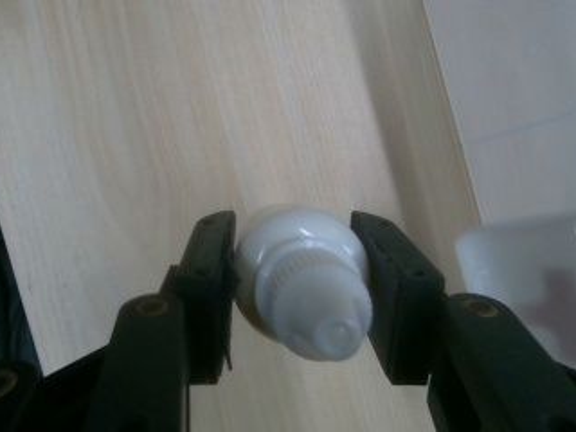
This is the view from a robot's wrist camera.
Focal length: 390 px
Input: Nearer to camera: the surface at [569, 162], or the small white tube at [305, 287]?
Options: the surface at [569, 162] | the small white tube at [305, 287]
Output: the small white tube at [305, 287]
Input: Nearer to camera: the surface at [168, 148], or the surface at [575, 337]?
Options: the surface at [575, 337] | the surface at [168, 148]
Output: the surface at [575, 337]
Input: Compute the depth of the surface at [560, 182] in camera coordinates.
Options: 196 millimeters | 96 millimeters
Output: 196 millimeters
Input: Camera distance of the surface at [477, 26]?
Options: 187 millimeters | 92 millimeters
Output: 187 millimeters
